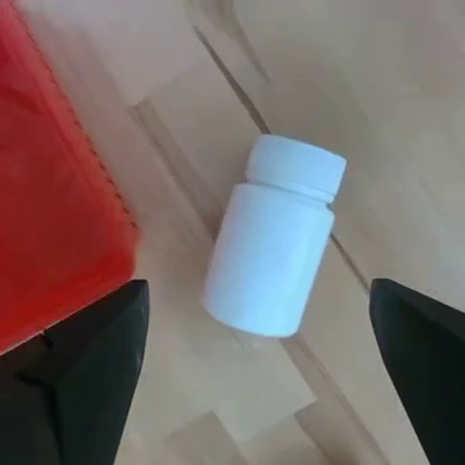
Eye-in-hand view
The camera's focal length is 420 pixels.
Give three numbers, x, y, z, in centimetres: the position of the white bottle relative to the camera, with axes x right, y forward, z up. [1.6, 14.5, 0.2]
